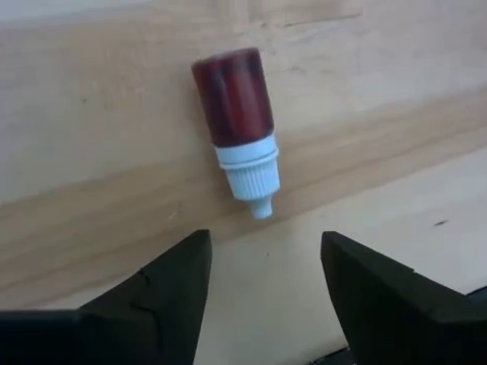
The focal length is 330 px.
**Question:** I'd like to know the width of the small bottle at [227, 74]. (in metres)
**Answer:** I'd say 0.017m.

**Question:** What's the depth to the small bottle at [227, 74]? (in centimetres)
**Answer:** Somewhere near 8.0cm.

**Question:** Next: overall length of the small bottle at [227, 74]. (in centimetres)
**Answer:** I'd say 4.7cm.

